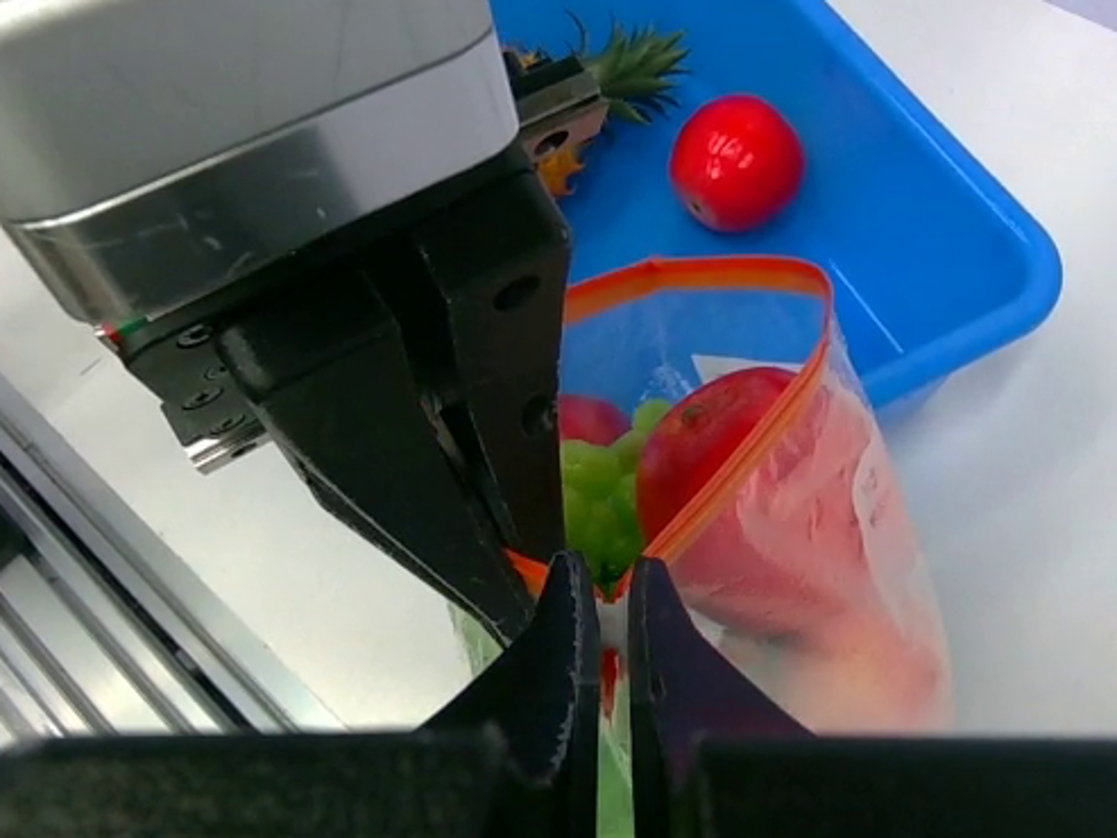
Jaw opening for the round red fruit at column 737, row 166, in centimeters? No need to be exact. Maybe 8 centimeters.
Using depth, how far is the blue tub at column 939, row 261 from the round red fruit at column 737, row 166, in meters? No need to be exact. 0.13 meters or so.
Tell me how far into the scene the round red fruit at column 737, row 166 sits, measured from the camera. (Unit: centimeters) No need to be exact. 53 centimeters.
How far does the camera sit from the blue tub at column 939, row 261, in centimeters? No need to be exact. 48 centimeters.
